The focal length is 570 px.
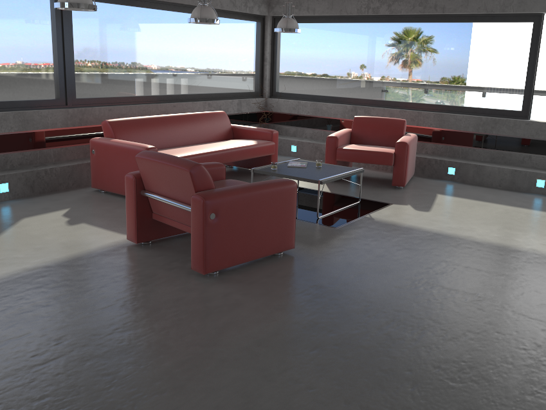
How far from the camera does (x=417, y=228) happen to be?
19.7ft

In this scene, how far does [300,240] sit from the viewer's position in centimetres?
551

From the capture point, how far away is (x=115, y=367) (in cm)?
319

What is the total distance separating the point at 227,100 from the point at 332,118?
1.87m

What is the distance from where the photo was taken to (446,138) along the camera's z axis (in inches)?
350

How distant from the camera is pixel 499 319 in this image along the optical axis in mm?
3918

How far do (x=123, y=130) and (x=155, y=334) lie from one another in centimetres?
415

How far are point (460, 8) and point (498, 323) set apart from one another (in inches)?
237

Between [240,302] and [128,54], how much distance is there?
537 cm

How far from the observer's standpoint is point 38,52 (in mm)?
7111

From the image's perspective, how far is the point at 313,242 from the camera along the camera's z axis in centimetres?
546

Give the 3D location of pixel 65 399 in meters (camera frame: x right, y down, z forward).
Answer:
(-1.04, 0.97, 2.89)

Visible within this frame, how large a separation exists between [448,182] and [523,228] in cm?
237

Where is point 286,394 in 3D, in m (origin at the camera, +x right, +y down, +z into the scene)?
(0.07, 0.98, 2.97)

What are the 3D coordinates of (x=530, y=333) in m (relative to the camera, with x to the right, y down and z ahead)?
(1.69, 0.85, 3.72)

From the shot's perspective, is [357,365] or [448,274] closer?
[357,365]

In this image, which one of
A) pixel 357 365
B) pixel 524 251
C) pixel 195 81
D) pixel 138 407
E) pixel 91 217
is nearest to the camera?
pixel 138 407

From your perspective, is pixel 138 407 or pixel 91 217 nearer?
pixel 138 407

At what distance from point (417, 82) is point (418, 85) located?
1.9 inches

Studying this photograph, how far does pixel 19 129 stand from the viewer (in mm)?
6934

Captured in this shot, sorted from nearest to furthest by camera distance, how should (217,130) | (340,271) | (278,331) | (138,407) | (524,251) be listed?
(138,407)
(278,331)
(340,271)
(524,251)
(217,130)

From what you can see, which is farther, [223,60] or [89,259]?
[223,60]

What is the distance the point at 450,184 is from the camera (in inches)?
328
